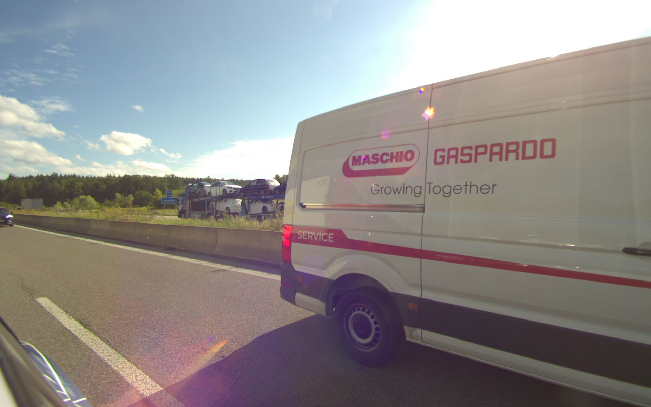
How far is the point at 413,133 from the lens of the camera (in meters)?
2.98

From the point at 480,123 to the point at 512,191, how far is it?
0.57 m

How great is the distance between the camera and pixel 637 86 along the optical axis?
6.76ft

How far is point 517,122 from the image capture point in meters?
2.44

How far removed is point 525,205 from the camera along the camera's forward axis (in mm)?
2354

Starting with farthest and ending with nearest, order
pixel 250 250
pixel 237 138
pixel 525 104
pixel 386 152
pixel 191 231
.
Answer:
pixel 191 231 > pixel 250 250 > pixel 237 138 > pixel 386 152 > pixel 525 104

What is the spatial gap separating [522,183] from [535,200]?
147 mm

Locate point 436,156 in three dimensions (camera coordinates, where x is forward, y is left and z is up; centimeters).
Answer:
(283, -97, 37)

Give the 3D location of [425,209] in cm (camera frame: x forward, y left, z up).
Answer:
(282, -88, -6)

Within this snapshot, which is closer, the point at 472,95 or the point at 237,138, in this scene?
the point at 472,95

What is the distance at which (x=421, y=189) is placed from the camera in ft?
9.44

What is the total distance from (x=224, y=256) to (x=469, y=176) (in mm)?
9137

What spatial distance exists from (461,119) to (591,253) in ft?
4.13

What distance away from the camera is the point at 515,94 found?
8.12 feet

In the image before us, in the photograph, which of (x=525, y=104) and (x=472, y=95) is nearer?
(x=525, y=104)

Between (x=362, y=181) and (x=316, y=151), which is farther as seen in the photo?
(x=316, y=151)

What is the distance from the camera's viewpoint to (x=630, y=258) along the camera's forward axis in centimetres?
196

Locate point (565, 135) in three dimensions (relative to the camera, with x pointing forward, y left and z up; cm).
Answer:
(222, -161, 42)

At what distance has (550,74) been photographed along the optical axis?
2.36 m

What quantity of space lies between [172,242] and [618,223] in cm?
1344

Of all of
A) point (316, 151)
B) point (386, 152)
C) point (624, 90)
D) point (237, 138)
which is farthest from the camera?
point (237, 138)

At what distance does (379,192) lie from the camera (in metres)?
3.13

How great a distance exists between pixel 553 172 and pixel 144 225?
16190 millimetres
